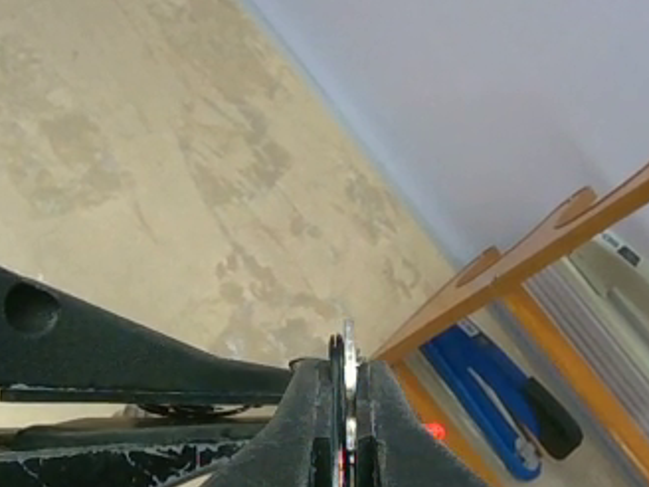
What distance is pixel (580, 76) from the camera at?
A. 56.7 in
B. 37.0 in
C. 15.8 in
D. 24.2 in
D. 24.2 in
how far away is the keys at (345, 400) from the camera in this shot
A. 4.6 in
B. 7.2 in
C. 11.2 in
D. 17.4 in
A. 4.6 in
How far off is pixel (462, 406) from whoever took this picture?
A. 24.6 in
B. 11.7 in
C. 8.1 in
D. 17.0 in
A. 24.6 in
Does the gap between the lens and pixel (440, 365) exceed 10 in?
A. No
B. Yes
B. Yes
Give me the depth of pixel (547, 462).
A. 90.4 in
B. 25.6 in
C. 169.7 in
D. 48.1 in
B. 25.6 in
